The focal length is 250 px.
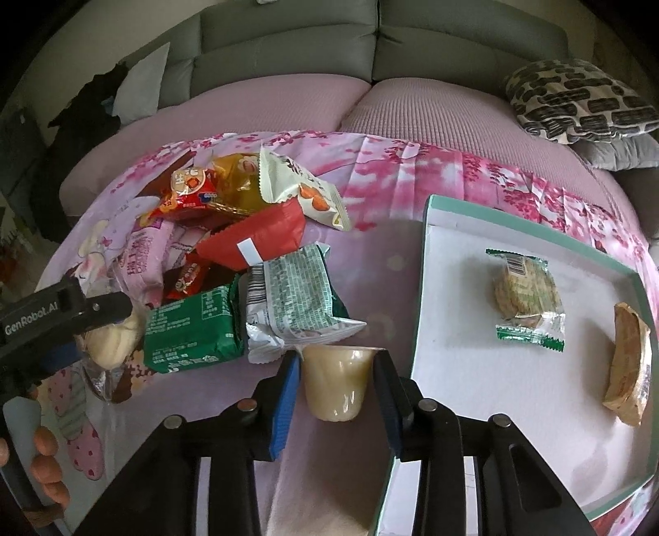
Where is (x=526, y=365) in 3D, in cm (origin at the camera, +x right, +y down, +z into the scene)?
(12.9, 4.9, 12.8)

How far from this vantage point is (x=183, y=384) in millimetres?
139

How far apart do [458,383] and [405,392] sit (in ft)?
0.221

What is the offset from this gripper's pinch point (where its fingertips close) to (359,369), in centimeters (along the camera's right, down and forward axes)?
(1.1, 0.0, -1.6)

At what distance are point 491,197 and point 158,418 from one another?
13.74 inches

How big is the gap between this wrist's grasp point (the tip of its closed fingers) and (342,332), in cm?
1.8

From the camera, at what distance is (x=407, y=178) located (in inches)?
9.00

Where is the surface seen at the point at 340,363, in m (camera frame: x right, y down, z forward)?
(0.003, 0.033, 0.113)

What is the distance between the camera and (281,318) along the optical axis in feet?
0.437

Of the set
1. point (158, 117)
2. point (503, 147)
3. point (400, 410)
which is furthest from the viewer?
point (158, 117)

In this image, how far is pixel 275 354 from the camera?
0.464 feet

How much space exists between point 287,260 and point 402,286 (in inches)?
3.08

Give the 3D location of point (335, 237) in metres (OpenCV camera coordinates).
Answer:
(0.001, -0.042, 0.195)

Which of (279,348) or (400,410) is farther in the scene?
(279,348)

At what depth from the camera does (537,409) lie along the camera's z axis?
4.36 inches

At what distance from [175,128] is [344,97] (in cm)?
42.5

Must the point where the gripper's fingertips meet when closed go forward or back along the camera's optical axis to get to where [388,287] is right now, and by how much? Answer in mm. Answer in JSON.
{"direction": "forward", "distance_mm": 39}

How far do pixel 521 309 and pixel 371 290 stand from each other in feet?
0.339

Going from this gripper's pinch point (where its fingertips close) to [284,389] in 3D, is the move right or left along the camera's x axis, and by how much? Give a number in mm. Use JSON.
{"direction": "left", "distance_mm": 19}

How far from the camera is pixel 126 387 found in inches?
5.33

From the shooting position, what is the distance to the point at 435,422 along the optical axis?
0.066m

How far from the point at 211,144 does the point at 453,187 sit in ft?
1.131

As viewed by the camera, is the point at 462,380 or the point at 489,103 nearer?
the point at 462,380

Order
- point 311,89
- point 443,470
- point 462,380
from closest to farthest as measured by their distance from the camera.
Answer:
point 443,470 < point 462,380 < point 311,89

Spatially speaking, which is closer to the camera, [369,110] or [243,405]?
[243,405]

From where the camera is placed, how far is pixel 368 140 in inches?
11.14
